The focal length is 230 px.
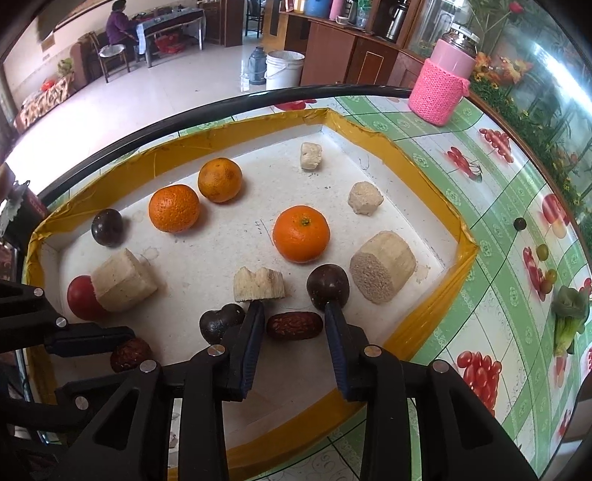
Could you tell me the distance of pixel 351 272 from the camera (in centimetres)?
15.0

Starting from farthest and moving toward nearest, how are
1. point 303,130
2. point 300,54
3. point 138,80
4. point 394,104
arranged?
point 138,80 > point 300,54 > point 394,104 > point 303,130

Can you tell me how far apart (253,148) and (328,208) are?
8.7 cm

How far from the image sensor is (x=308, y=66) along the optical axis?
1.28 meters

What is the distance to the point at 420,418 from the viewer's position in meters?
0.05

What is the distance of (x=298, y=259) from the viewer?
0.455 ft

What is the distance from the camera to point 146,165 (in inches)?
5.44

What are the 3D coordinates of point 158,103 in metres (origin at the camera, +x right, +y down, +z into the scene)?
(-1.203, -1.228, 1.505)

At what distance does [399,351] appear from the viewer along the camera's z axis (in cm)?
9.5

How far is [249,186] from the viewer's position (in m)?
0.18

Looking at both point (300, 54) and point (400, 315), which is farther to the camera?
point (300, 54)

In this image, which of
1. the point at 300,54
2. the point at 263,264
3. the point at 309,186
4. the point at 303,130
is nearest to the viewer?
the point at 263,264

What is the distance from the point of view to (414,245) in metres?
0.17

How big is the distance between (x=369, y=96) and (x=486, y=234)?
0.25 m

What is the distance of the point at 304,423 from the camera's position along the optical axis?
0.254 feet

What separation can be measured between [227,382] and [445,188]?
26.8cm

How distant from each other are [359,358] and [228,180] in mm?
131

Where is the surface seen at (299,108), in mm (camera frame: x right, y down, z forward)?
(5, -157, 242)

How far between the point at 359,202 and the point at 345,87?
0.23 m

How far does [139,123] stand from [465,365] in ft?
6.99

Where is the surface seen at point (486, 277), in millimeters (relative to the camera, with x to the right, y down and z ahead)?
(189, 35, 169)

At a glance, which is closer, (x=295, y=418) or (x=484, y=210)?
(x=295, y=418)

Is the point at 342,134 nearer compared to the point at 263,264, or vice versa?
the point at 263,264
